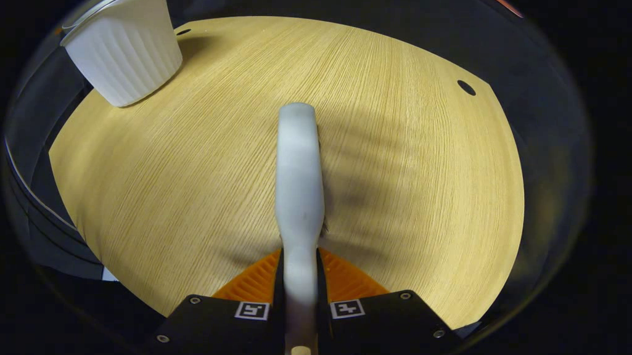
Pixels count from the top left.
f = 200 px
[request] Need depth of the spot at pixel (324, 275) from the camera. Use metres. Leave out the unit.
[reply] 0.108
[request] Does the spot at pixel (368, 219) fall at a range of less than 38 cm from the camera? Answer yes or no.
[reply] yes
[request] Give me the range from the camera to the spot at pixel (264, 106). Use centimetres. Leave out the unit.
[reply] 20.7
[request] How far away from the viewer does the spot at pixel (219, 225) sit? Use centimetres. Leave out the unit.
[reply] 15.4
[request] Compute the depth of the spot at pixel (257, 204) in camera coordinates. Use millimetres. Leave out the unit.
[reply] 165
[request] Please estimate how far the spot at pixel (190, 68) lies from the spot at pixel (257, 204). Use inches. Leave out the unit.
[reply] 11.6
